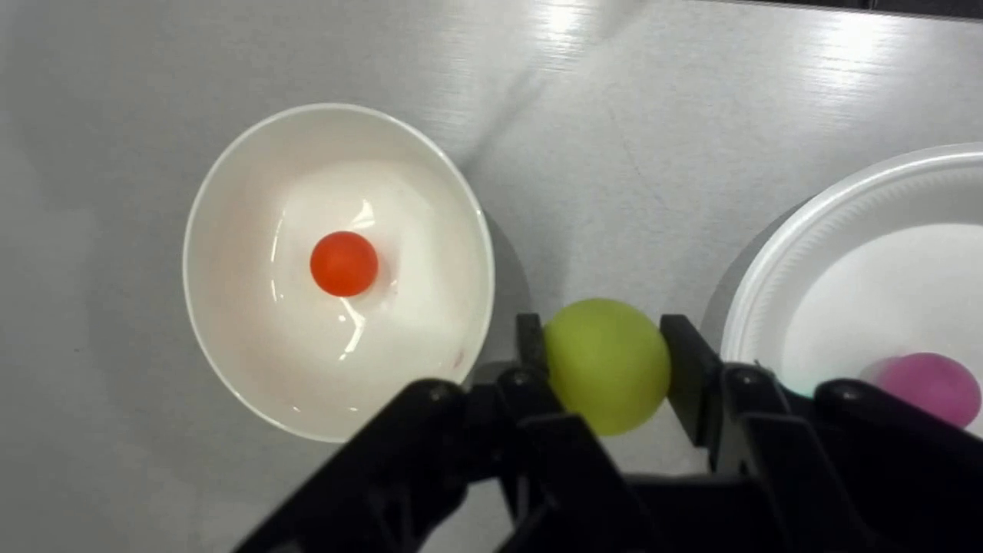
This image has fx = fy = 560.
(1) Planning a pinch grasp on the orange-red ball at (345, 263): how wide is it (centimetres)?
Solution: 3.9 cm
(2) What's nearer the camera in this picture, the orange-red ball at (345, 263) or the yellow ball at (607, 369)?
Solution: the yellow ball
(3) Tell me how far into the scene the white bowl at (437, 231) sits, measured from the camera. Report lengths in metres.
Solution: 0.341 m
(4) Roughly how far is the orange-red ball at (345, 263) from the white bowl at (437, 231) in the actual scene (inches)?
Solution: 2.3 in
